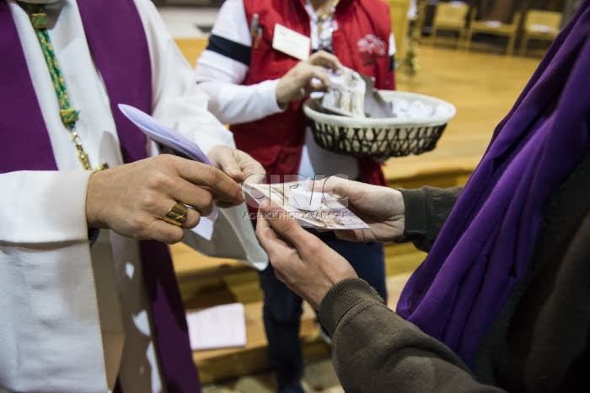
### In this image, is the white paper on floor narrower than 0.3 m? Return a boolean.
true

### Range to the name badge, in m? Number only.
1.10

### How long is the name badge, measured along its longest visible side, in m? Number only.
0.08

